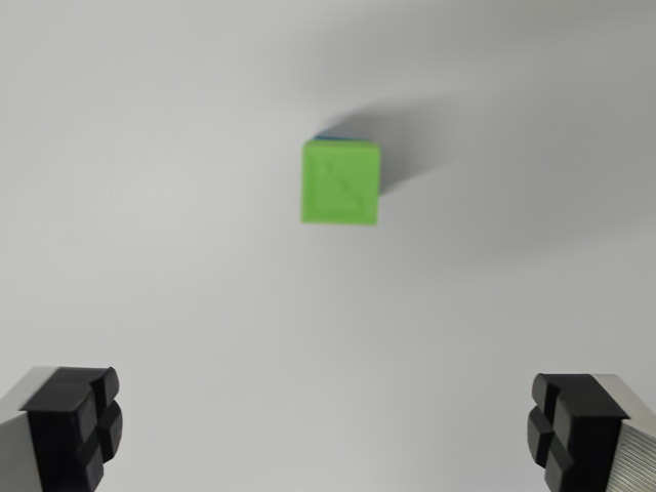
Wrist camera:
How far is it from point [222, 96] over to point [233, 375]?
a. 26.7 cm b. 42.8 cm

a. 26.7 cm

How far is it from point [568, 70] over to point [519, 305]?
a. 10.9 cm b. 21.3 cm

b. 21.3 cm

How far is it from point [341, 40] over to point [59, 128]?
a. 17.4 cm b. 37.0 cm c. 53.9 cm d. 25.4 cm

d. 25.4 cm

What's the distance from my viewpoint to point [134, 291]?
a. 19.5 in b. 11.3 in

a. 19.5 in

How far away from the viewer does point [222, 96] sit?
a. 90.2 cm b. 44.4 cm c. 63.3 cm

b. 44.4 cm

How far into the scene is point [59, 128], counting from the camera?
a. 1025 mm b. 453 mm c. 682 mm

b. 453 mm

